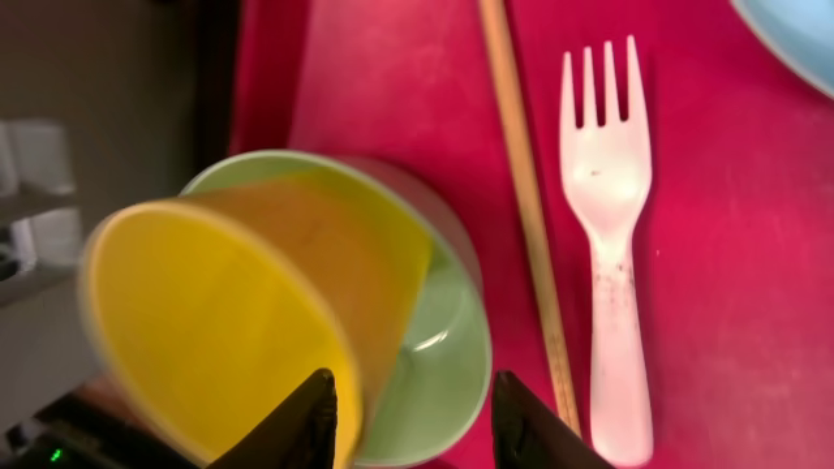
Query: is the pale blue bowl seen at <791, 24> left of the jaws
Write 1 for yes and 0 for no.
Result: 0
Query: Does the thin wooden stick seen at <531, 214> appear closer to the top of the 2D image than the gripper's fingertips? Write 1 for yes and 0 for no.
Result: 1.
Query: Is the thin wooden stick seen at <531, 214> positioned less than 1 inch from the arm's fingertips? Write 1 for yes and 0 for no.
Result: 0
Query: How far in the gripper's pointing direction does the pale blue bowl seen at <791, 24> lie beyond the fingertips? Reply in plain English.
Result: 1.6 inches ahead.
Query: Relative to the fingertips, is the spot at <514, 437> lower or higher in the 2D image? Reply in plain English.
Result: In the 2D image, the spot at <514, 437> appears lower than the fingertips.
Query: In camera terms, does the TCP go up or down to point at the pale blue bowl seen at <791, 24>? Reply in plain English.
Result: It has to go up to point at the pale blue bowl seen at <791, 24>.
